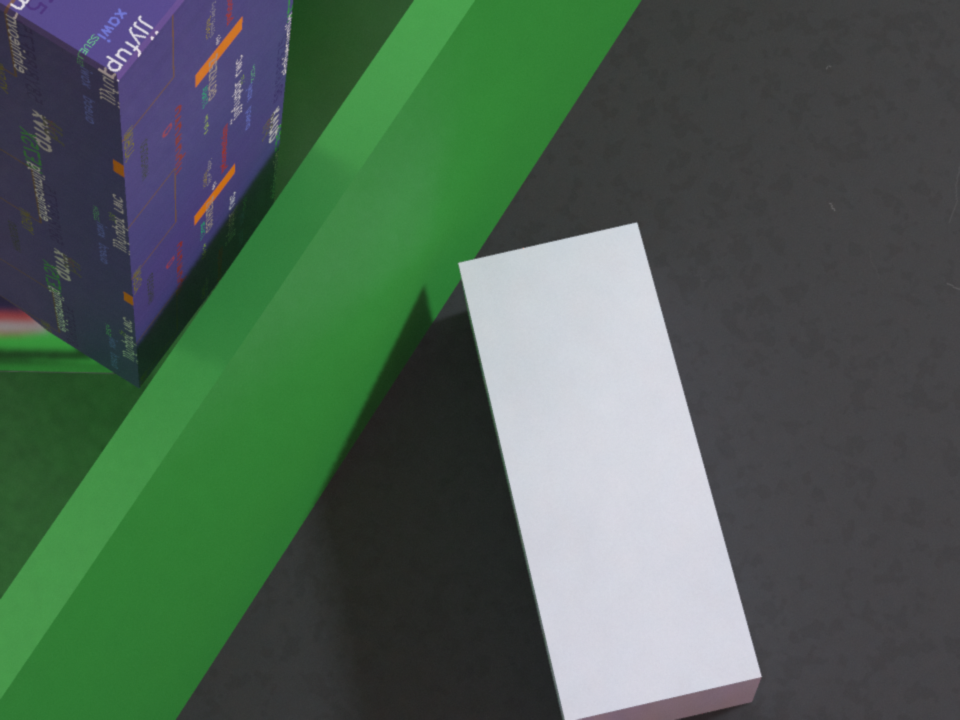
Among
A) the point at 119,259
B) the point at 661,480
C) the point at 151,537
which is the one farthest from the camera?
the point at 661,480

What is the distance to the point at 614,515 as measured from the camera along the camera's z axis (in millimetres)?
487

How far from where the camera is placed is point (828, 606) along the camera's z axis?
1.673ft

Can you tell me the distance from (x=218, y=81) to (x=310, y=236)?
0.062m

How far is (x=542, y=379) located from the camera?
0.502 meters

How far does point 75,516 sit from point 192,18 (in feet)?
0.407

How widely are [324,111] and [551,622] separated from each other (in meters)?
0.182

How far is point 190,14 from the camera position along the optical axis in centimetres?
33.4

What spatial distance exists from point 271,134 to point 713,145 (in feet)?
0.568

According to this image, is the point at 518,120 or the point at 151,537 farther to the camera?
the point at 518,120

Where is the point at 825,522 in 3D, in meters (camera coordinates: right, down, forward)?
(0.096, 0.045, 0.518)

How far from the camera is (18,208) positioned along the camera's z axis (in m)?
0.398

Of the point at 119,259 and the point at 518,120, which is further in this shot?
the point at 518,120

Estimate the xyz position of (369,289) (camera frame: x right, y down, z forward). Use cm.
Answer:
(-2.8, -1.8, 48.0)

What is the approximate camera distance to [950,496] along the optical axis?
519mm

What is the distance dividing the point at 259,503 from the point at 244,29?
0.155 metres

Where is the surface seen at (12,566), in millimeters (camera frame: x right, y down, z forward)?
(-131, 58, 526)

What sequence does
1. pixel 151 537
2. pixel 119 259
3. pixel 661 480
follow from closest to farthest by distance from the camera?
pixel 119 259 → pixel 151 537 → pixel 661 480

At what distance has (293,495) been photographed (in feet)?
1.666

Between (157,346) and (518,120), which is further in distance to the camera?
(518,120)

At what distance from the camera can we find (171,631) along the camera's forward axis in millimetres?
472

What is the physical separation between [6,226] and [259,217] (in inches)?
3.05

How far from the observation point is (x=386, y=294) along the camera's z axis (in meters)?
0.495
